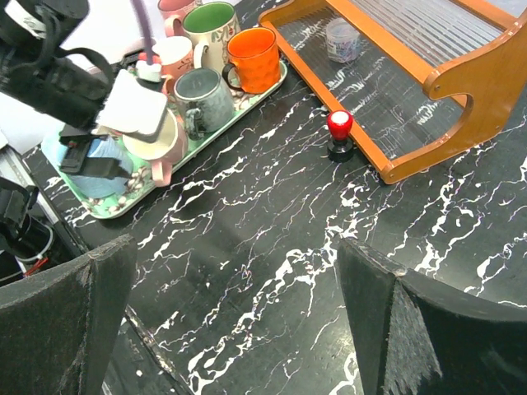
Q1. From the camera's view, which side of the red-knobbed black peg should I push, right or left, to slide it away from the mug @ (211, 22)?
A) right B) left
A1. B) left

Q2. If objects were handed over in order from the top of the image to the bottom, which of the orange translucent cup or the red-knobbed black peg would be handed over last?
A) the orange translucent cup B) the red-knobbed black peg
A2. B) the red-knobbed black peg

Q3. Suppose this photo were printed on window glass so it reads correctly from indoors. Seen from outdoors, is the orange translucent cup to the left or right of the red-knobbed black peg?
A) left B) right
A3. B) right

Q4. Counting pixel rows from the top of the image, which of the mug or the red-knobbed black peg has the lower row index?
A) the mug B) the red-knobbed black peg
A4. A) the mug

